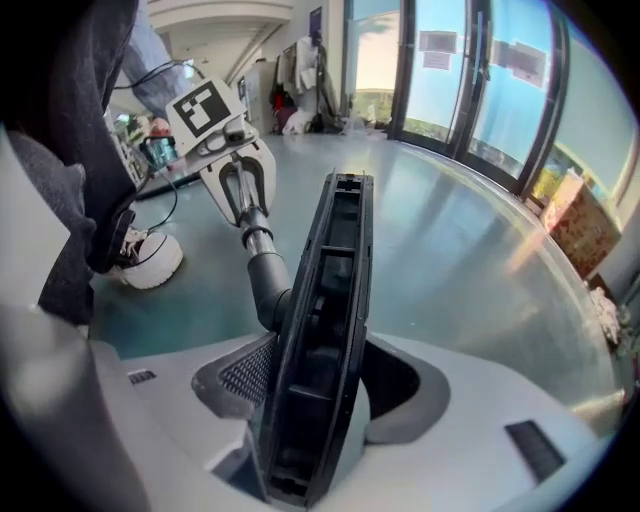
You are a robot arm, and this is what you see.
1. closer one? pixel (388, 320) / pixel (401, 141)
pixel (388, 320)
2. closer one? pixel (250, 157) / pixel (337, 164)
pixel (250, 157)
3. closer to camera: pixel (431, 151) or pixel (337, 212)?
pixel (337, 212)
4. What distance is pixel (446, 292) from the camera at?
17.9 cm
5. how far away is pixel (388, 320) from pixel (431, 151)
207.9 cm
